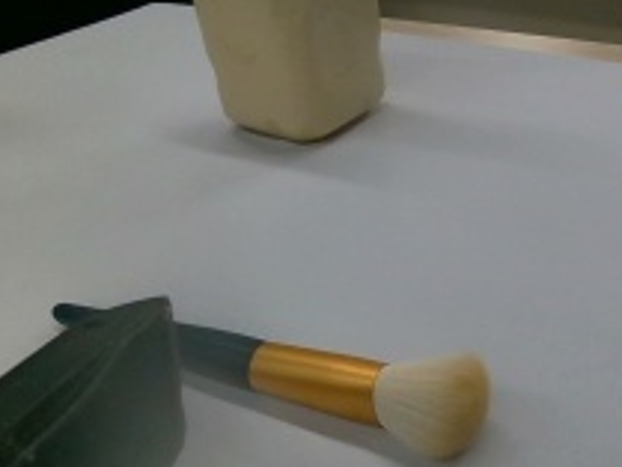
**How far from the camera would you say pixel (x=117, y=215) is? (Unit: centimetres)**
Close to 34.2 centimetres.

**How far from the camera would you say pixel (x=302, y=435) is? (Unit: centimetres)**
Close to 20.0 centimetres.

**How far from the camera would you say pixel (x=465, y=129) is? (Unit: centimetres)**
Close to 36.6 centimetres.

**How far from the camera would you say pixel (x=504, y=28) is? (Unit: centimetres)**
Close to 156.6 centimetres.

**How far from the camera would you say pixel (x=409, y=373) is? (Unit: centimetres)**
Close to 17.9 centimetres.

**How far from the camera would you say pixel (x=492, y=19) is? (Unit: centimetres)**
Close to 157.6 centimetres.

